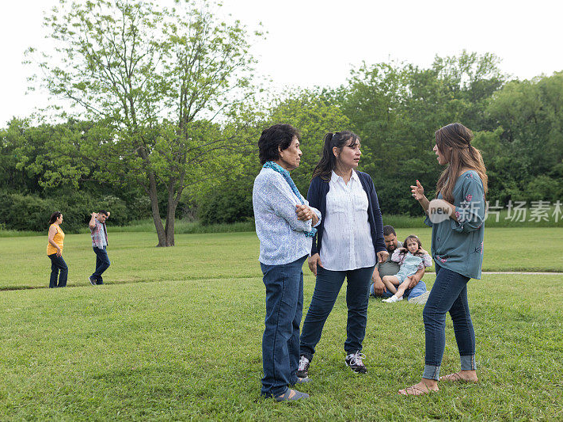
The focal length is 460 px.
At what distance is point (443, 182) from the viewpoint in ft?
12.4

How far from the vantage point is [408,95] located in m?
45.7

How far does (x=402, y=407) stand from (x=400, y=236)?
72.2 ft

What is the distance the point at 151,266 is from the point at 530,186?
114 ft

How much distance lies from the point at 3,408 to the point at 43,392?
35cm

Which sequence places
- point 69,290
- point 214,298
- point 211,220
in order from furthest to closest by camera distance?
point 211,220 > point 69,290 > point 214,298

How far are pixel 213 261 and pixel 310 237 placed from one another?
1171 cm

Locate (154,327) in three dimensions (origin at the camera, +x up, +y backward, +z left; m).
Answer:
(-1.45, -5.82, 1.59)

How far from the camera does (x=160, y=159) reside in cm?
2237

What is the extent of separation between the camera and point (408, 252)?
7.42 metres

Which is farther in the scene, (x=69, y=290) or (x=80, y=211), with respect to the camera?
(x=80, y=211)

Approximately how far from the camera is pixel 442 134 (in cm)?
366

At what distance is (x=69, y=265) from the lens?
49.3ft

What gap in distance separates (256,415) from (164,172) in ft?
68.3

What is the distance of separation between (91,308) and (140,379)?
349cm

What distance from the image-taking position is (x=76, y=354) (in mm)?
4778

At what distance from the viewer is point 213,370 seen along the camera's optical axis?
4.22 meters

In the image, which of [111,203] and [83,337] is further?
[111,203]

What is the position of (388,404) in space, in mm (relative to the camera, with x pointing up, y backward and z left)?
(-1413, -3373, -779)

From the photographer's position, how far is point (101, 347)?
4.97m

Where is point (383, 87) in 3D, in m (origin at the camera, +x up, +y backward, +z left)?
(11.70, -43.88, -9.68)

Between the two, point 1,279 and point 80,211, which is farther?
point 80,211

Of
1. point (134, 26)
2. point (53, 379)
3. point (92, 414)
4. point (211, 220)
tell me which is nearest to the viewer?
point (92, 414)
